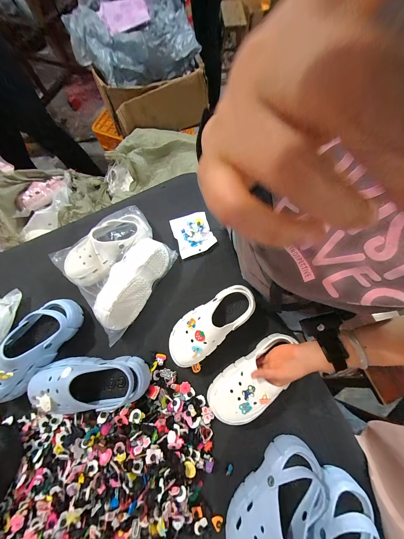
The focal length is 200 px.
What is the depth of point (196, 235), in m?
0.610
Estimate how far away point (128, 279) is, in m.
0.473
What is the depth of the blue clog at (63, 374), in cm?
45.5
